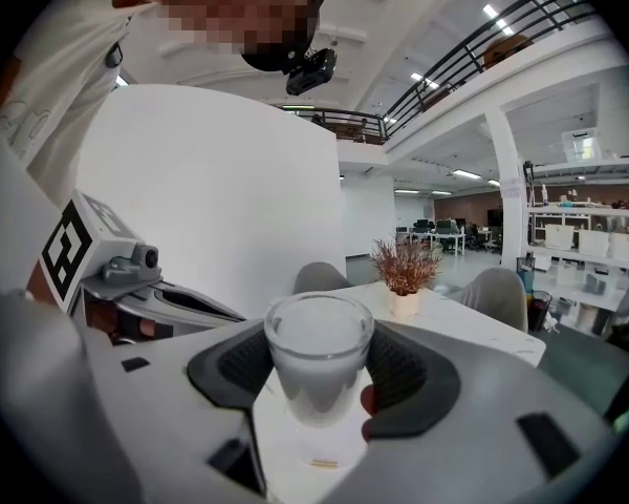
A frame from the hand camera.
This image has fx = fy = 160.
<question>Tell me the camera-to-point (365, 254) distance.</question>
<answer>4499mm</answer>
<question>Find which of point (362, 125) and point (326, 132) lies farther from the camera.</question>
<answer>point (362, 125)</answer>
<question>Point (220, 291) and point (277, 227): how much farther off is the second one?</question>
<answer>199mm</answer>
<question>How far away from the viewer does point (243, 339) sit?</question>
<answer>67mm</answer>
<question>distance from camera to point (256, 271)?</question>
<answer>1038mm</answer>
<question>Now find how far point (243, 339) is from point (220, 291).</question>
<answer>1036mm</answer>
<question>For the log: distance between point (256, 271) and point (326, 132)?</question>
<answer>1469mm</answer>
